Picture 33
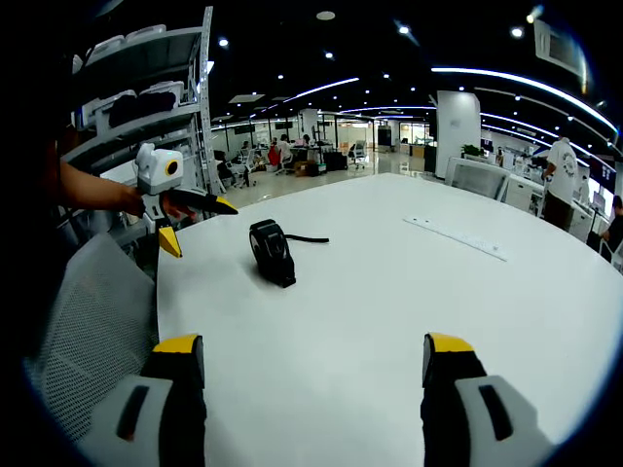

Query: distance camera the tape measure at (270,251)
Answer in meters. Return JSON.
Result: {"result_m": 0.299}
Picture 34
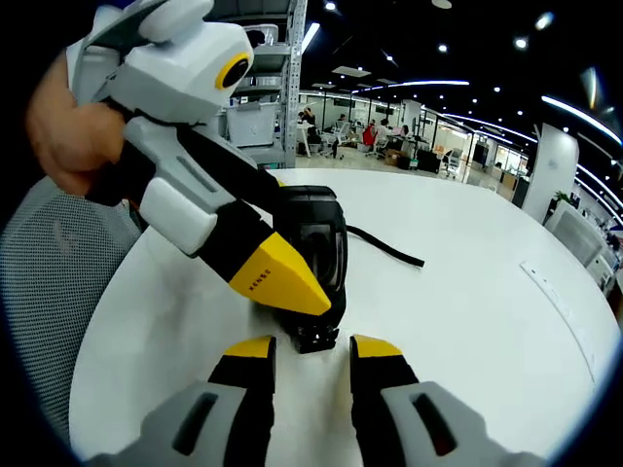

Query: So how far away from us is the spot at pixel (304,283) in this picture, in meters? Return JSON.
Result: {"result_m": 0.089}
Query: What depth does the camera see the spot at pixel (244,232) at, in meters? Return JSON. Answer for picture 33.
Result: {"result_m": 0.493}
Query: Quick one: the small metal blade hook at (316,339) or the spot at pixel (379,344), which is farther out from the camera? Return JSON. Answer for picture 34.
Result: {"result": "small metal blade hook at (316,339)"}
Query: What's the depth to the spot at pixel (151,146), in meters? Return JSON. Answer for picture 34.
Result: {"result_m": 0.059}
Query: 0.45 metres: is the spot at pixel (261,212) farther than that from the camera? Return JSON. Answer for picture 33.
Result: {"result": true}
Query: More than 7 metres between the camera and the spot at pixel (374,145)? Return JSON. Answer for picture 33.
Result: {"result": false}
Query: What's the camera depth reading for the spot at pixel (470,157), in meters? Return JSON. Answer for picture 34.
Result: {"result_m": 4.744}
